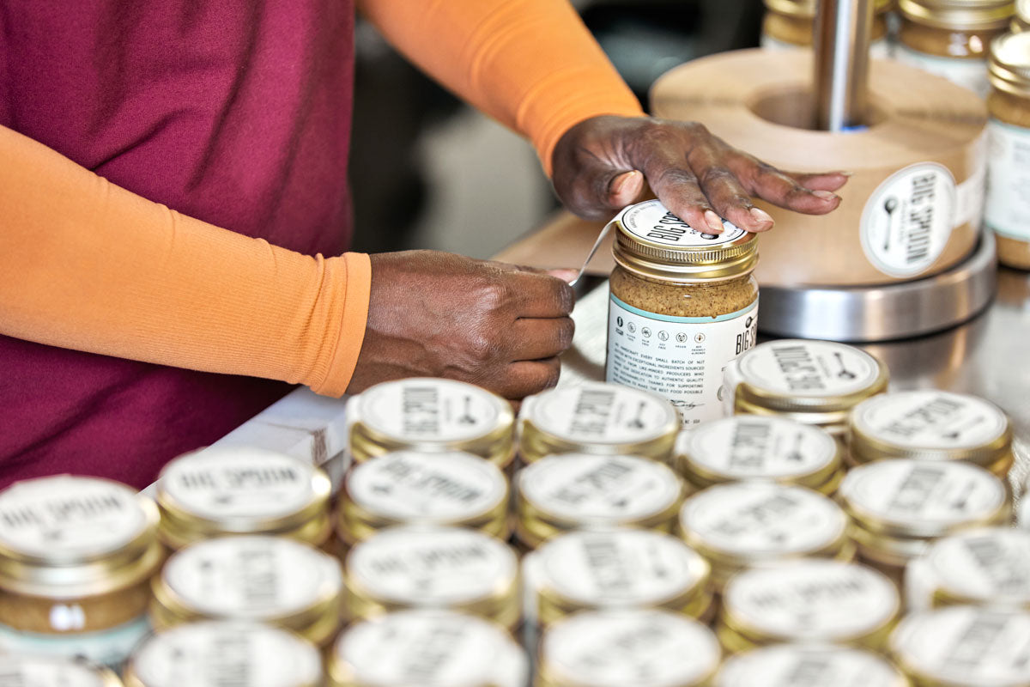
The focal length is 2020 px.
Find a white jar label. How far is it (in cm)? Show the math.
Position in the image: (599, 487)
Endpoints: (519, 485), (680, 489)
Span in pixels = sqrt((680 - 519)^2 + (489 - 485)^2) = 161 px
True span ≈ 6.5 cm
Depth = focal length * true span / span in pixels = 2020 * 6.5 / 161 = 81.6 cm
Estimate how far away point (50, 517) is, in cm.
79.8
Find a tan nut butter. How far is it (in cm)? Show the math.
Position in the image: (680, 306)
Endpoints: (671, 213), (684, 423)
Span in pixels = sqrt((684 - 671)^2 + (423 - 213)^2) = 210 px
True span ≈ 10.5 cm
Depth = focal length * true span / span in pixels = 2020 * 10.5 / 210 = 101.0 cm
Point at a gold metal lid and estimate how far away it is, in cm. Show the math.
Position in the image: (251, 585)
Endpoints: (154, 581), (342, 589)
Span in pixels = sqrt((342 - 154)^2 + (589 - 581)^2) = 188 px
True span ≈ 7.2 cm
Depth = focal length * true span / span in pixels = 2020 * 7.2 / 188 = 77.4 cm
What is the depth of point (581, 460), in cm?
83.5
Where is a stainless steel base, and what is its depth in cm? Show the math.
Position in the image: (884, 304)
Endpoints: (758, 325), (995, 283)
Span in pixels = sqrt((995 - 758)^2 + (325 - 283)^2) = 241 px
True span ≈ 14.2 cm
Depth = focal length * true span / span in pixels = 2020 * 14.2 / 241 = 119.0 cm
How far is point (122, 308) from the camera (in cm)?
102.2
